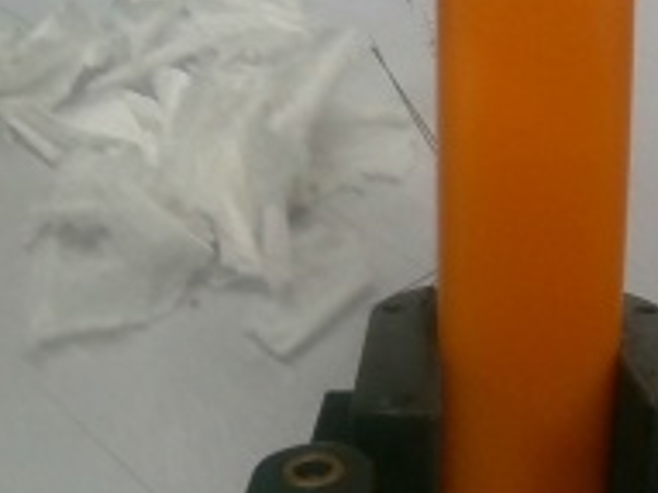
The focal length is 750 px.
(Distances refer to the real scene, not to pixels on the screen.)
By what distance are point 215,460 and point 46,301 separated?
3.04 inches

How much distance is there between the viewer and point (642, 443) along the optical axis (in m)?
0.07

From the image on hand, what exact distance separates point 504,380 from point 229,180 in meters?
0.17

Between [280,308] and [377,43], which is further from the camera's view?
[377,43]

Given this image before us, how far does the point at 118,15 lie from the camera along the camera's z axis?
0.31 m

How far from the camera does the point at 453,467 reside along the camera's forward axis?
0.09 metres

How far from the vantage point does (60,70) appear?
11.51 inches

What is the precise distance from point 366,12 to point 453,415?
22.2 centimetres

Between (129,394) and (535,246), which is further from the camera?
(129,394)

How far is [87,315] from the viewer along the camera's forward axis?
0.23 metres

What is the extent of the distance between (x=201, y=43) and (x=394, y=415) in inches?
9.40

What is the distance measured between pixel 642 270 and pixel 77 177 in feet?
0.60

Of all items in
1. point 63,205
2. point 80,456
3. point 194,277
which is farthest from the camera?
point 63,205

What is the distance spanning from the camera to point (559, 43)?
0.260ft

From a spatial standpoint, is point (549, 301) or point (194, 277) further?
point (194, 277)

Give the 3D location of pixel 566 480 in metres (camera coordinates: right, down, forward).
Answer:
(0.028, 0.028, 0.084)

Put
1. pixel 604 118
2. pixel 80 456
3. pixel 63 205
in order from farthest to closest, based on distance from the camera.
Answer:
pixel 63 205, pixel 80 456, pixel 604 118

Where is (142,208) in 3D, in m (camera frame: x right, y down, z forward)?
(-0.057, -0.011, 0.249)

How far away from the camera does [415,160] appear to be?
236mm

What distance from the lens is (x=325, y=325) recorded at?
210 millimetres

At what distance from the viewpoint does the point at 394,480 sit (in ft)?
0.25

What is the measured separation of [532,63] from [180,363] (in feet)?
0.52

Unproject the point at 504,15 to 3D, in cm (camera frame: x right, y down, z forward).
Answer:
(1.9, -2.5, 8.0)
